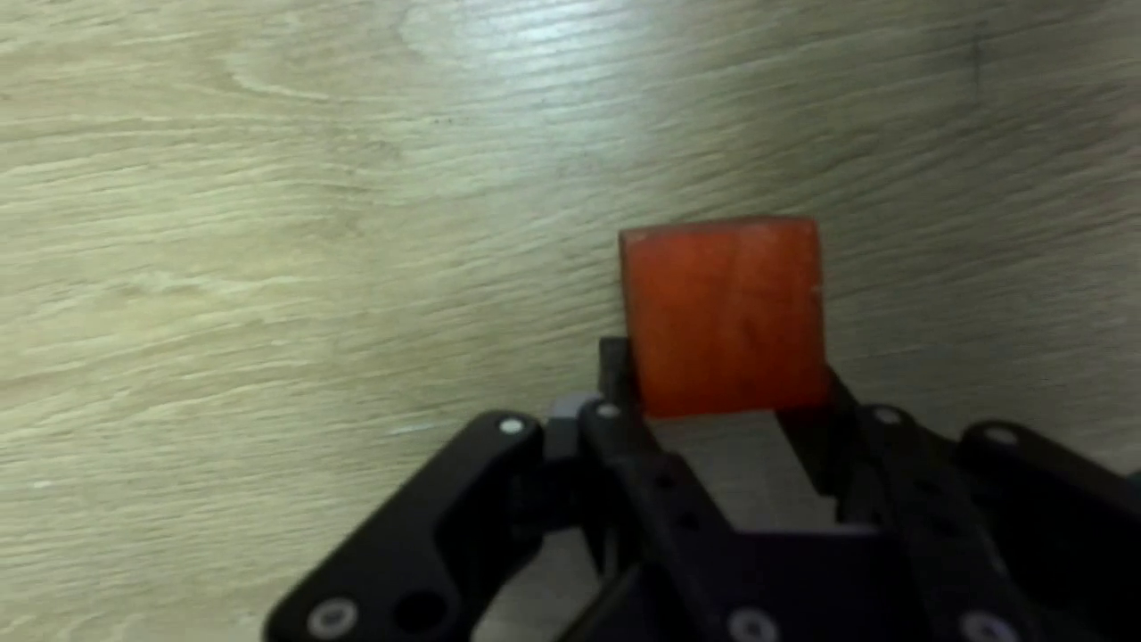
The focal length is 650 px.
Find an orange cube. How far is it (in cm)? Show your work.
Location: (726, 312)
Opposite edges: (627, 323), (823, 310)
Span in pixels = √((823 − 627)² + (323 − 310)²) = 196 px
Actual span ≈ 4.1 cm
Depth = focal length × actual span / span in pixels = 650 × 4.1 / 196 = 13.6 cm
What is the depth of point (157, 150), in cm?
18.2
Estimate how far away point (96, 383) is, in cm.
19.6
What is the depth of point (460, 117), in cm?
18.0
